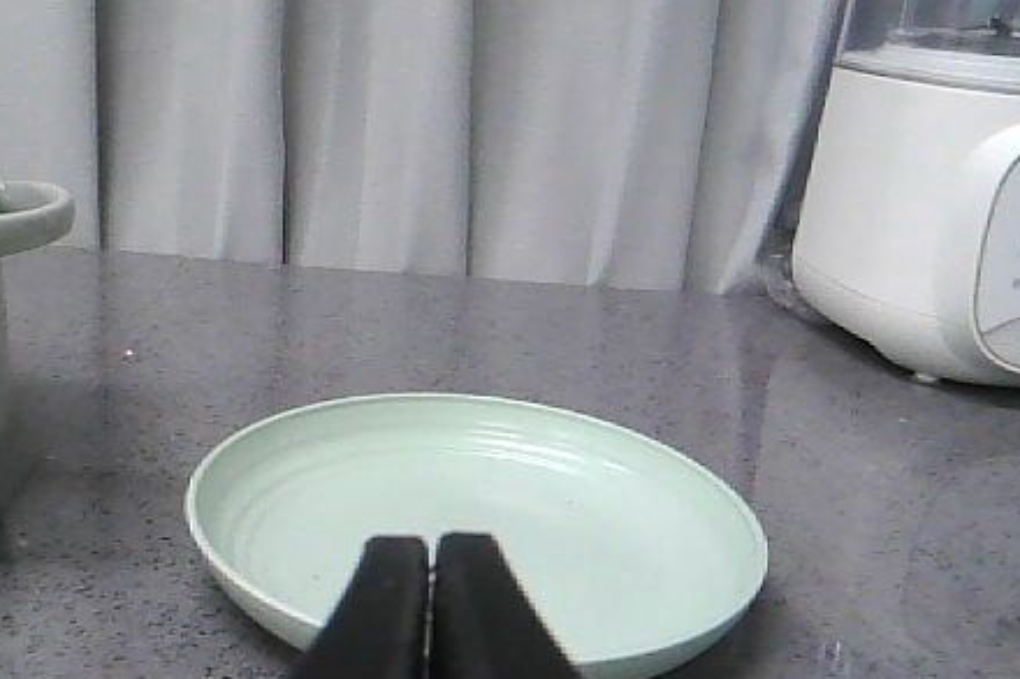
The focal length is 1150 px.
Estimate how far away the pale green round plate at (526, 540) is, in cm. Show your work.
Actual size ≈ 19.2 cm
Endpoints: (186, 493), (763, 573)
Apparent size = √((763 - 186)² + (573 - 493)²) = 583 px
Depth = focal length × actual size / apparent size = 1150 × 19.2 / 583 = 37.9 cm
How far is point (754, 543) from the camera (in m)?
0.390
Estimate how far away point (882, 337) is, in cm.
66.0
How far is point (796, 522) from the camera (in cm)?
47.5
